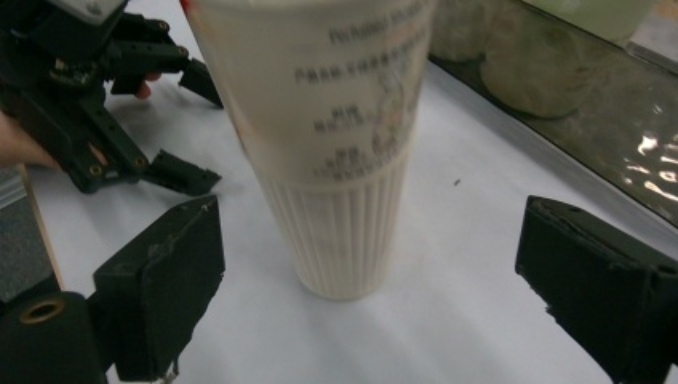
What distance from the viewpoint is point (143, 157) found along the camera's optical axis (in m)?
0.20

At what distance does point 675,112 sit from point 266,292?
228 mm

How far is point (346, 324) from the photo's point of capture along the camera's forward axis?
0.605 ft

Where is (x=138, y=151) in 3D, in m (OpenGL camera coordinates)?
(-0.113, 0.023, -0.195)

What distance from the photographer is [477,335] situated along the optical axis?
0.582 ft

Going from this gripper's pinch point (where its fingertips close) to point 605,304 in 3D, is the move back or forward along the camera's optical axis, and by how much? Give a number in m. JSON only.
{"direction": "back", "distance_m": 0.047}

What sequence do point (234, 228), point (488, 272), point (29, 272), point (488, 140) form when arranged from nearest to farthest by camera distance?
point (488, 272) → point (234, 228) → point (488, 140) → point (29, 272)

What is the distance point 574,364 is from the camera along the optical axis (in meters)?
0.17

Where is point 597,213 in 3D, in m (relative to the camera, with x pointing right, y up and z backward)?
(0.158, -0.013, -0.210)

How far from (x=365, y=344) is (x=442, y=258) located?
65 millimetres

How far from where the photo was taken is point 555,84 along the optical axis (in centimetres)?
21.2

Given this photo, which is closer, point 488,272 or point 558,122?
point 488,272

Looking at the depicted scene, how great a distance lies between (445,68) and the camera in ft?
0.93

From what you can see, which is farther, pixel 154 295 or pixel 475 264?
pixel 475 264

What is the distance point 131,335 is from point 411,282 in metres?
0.15

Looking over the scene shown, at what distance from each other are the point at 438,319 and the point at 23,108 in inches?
9.37

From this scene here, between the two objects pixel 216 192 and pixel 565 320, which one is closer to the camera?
pixel 565 320

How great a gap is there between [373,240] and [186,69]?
195mm

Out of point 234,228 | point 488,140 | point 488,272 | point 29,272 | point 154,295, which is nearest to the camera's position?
point 154,295

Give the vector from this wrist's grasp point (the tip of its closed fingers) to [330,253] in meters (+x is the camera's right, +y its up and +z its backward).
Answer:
(-0.012, -0.020, -0.038)

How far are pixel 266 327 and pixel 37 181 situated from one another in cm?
20.3

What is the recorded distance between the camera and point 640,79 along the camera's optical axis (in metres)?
0.17

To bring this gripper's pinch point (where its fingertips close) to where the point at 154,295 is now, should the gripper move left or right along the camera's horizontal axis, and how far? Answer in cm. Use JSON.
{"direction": "left", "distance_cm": 4.3}

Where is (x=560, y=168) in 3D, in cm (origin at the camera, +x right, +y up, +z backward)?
(14.7, 1.5, -22.9)

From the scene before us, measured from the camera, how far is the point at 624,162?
20.3cm

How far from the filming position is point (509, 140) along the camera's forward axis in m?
0.24

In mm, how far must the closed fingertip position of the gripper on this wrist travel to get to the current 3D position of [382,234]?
43
